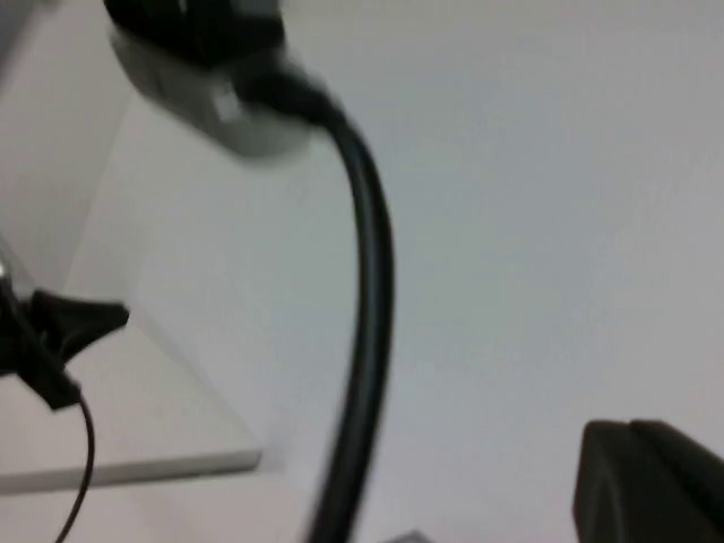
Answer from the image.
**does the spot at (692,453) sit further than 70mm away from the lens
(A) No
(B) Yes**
(B)

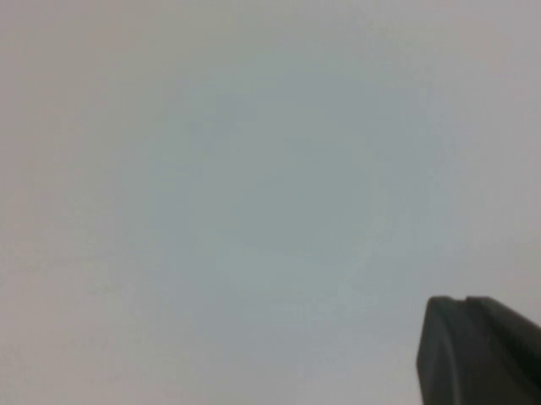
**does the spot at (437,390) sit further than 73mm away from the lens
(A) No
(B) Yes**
(B)

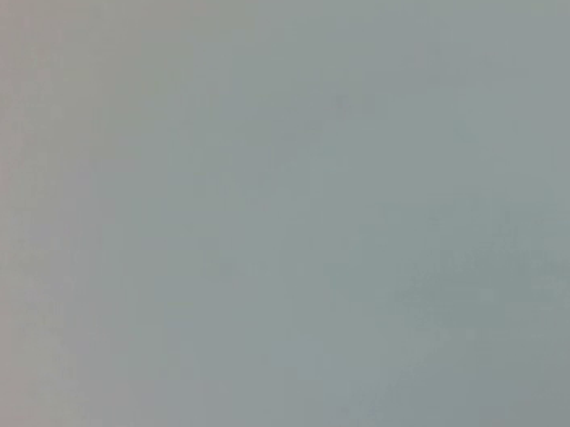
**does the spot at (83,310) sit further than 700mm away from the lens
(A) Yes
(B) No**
(B)

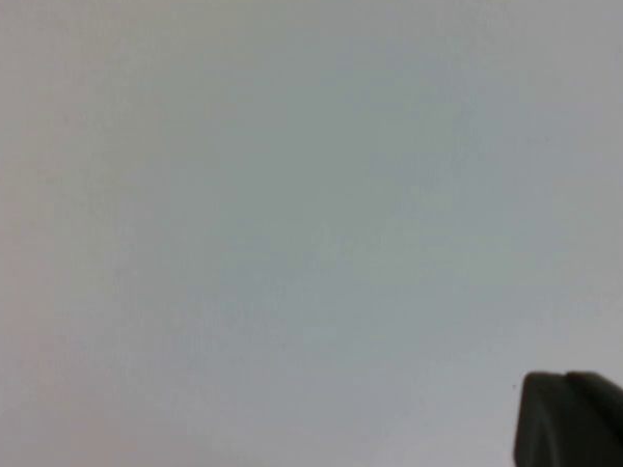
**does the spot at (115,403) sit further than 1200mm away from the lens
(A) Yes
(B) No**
(B)

